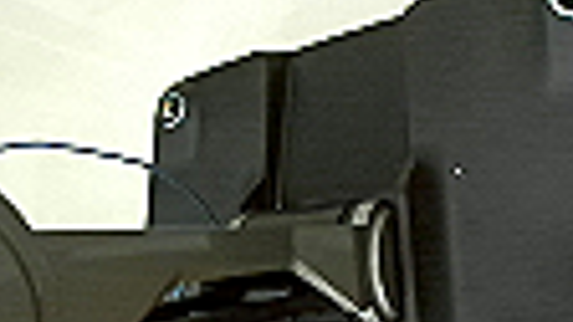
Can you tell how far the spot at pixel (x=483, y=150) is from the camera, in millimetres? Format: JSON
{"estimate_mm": 437}

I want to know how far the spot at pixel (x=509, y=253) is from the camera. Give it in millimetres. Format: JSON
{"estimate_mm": 405}

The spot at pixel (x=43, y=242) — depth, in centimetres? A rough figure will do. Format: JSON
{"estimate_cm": 20}

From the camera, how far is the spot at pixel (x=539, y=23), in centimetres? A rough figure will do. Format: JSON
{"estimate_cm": 44}

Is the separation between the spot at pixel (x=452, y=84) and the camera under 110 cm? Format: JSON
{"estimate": true}

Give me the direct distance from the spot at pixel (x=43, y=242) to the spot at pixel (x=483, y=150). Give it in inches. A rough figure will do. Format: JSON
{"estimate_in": 15}

